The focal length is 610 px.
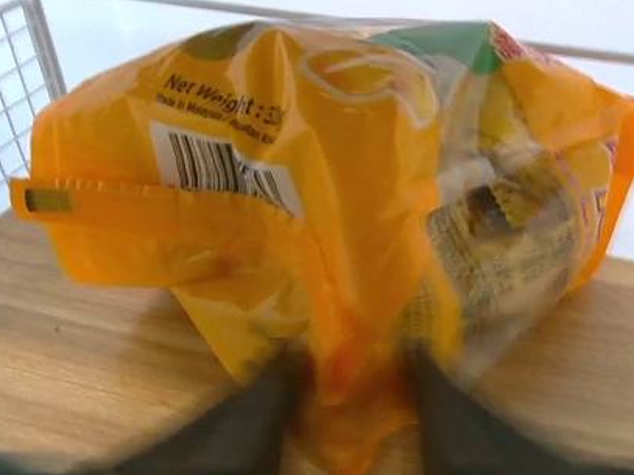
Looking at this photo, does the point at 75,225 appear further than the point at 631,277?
No

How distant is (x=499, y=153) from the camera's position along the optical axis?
0.152 metres

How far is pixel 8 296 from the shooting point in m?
0.221

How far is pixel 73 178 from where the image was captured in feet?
0.509

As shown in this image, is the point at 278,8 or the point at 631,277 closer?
the point at 631,277

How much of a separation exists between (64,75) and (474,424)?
1.622ft

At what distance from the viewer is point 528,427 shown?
17.0 cm

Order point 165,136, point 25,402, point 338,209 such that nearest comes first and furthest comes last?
1. point 338,209
2. point 165,136
3. point 25,402

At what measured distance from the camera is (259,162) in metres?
0.131

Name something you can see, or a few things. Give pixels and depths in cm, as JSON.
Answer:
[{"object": "orange snack packet", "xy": [326, 190], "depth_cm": 12.1}]

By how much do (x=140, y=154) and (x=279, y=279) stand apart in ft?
0.145

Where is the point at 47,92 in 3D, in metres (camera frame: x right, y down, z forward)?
(-0.219, -0.118, 0.519)

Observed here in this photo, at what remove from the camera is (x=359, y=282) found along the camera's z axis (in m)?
0.122

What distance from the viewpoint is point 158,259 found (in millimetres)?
154

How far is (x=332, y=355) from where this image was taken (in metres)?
0.125

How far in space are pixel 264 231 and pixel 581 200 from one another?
94mm

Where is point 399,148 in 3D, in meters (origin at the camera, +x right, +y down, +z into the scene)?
(0.017, -0.018, 0.122)

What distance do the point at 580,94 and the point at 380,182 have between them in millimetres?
85
